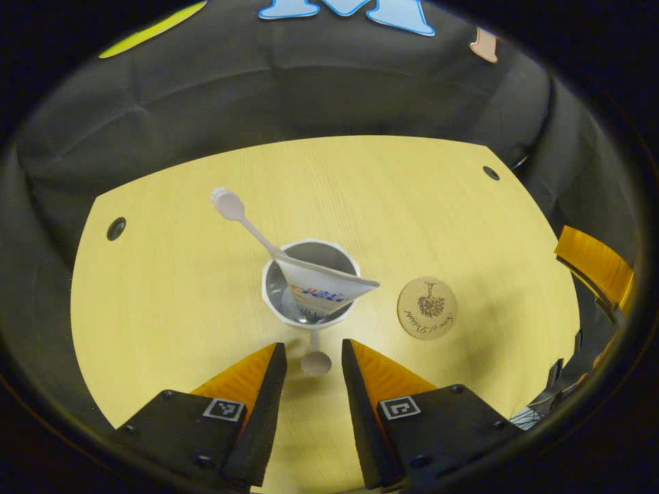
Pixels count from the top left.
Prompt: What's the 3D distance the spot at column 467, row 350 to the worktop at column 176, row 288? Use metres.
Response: 0.391 m.

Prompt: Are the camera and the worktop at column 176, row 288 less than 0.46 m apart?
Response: Yep.

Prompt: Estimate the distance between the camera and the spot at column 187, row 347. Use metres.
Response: 0.191 m.

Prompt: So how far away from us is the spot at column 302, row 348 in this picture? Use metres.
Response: 0.211 m.

